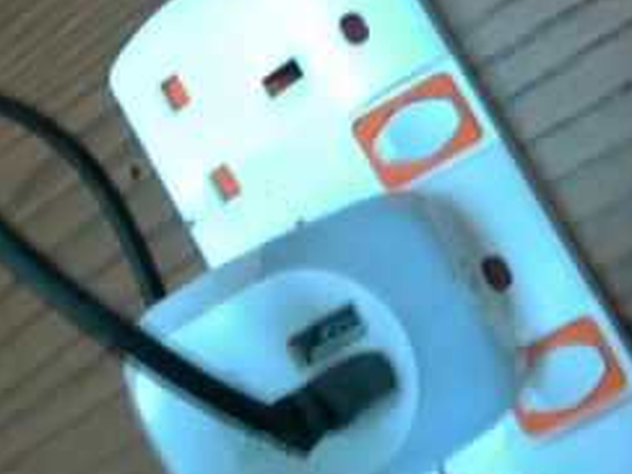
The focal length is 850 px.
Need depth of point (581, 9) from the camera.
~176 millimetres.
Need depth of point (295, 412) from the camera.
~113 millimetres.
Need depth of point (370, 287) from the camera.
~134 millimetres.
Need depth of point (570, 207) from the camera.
~180 millimetres.
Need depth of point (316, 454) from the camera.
~140 millimetres.
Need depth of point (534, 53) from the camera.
~179 millimetres.
